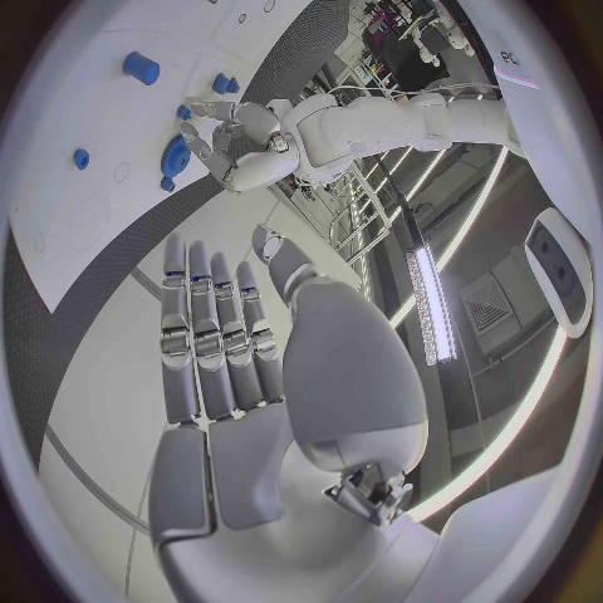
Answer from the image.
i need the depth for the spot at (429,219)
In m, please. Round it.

2.19m

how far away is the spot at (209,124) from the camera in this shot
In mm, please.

227mm

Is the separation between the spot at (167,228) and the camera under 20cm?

no

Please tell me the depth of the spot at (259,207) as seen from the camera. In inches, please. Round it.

45in

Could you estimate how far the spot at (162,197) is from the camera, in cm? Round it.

25cm

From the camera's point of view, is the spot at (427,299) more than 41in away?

no

